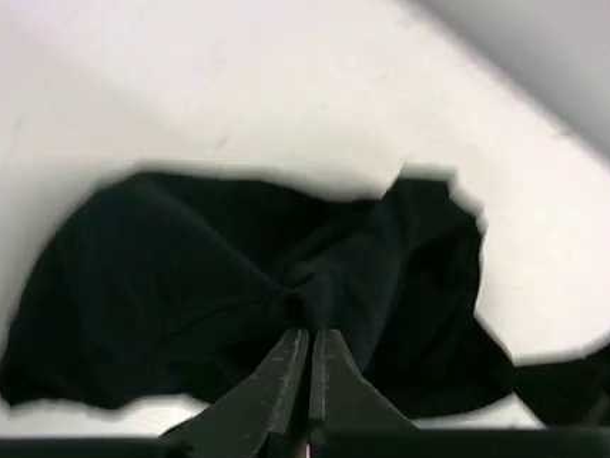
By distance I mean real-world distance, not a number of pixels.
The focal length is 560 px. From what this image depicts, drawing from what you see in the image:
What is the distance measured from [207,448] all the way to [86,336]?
0.30 m

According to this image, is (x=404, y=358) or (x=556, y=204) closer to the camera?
(x=404, y=358)

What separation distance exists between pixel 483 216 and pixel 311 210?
0.663 ft

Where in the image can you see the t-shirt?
(201, 287)

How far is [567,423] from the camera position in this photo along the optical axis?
1.218 feet

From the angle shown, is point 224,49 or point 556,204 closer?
point 224,49

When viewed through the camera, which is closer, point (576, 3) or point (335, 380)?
point (335, 380)

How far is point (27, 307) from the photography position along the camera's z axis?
1.161 feet

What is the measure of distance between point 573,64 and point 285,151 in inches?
13.95

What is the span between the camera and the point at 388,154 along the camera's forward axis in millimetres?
528

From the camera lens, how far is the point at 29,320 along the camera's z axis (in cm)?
35.0

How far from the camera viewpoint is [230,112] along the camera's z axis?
1.529ft

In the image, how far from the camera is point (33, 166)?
1.288 feet

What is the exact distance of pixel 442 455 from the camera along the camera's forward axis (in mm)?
32

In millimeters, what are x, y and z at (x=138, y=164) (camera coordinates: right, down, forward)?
(-122, -47, 424)

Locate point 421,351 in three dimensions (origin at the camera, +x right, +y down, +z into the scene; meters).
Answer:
(0.094, 0.099, 0.440)

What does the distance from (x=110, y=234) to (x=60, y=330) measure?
67 mm

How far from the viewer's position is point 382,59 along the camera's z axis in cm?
55.0
